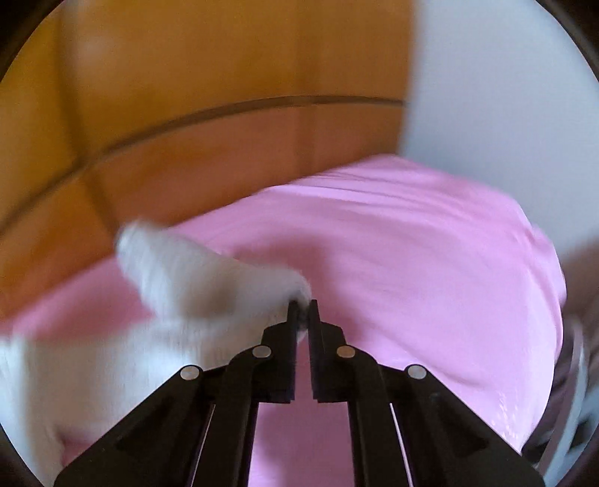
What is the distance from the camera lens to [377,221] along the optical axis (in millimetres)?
345

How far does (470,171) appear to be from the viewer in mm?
535

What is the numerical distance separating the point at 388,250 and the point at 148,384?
1.071 ft

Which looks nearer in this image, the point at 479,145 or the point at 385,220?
the point at 385,220

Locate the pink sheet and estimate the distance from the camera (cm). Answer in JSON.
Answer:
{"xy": [412, 262], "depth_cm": 27.3}

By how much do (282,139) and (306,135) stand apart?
0.056m

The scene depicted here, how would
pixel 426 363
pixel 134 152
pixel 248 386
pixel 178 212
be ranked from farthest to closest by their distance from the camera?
pixel 178 212
pixel 134 152
pixel 426 363
pixel 248 386

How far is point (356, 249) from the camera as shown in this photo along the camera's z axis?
297 mm

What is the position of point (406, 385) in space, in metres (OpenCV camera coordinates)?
(0.036, 0.046, 0.062)

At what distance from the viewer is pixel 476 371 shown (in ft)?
0.511

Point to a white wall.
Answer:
(505, 94)

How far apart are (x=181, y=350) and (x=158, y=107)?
301 mm

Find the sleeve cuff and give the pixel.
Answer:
[195, 277]

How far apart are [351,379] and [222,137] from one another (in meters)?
0.352

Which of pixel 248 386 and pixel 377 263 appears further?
pixel 377 263

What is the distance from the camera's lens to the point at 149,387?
0.159 meters

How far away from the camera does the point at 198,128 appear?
0.279m

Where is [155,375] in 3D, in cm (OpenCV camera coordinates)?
(-14.3, 12.3, 16.8)

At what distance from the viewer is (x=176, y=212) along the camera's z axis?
0.341m

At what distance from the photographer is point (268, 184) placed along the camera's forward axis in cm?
41.9
